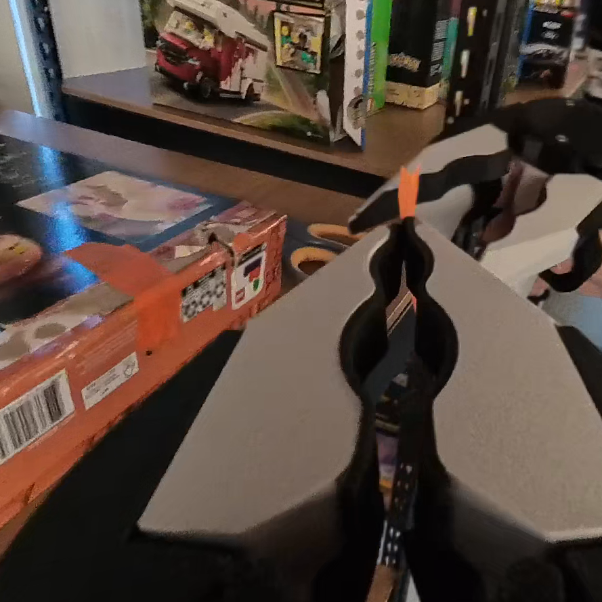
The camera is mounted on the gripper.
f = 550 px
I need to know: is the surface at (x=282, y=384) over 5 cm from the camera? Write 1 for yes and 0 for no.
1
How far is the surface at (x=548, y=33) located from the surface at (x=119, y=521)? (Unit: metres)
About 1.131 m
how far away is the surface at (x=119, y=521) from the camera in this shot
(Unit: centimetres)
About 7.3 cm
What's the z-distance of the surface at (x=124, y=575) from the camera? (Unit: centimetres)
About 6.7 cm
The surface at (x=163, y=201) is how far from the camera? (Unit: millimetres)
About 339 mm
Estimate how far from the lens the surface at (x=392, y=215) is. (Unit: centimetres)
About 23.7 cm
